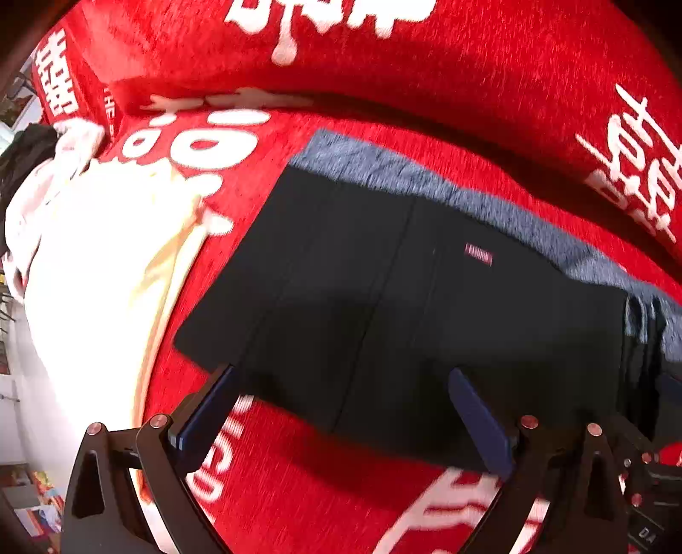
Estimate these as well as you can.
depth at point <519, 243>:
16 cm
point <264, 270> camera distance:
15 cm
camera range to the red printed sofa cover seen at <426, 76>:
15 cm
